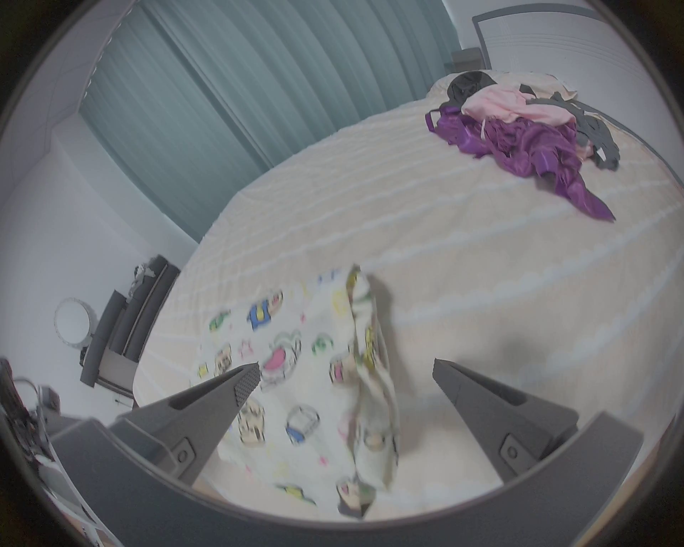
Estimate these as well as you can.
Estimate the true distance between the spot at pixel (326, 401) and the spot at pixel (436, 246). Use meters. 0.193 m.
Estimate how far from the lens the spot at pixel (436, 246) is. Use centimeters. 19.9 cm.
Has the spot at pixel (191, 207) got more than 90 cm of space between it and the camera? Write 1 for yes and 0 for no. 1
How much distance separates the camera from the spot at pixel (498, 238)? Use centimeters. 16.6 cm.
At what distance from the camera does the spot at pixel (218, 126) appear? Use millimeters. 1044 mm.
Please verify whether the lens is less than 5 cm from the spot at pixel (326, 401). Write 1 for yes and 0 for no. 0
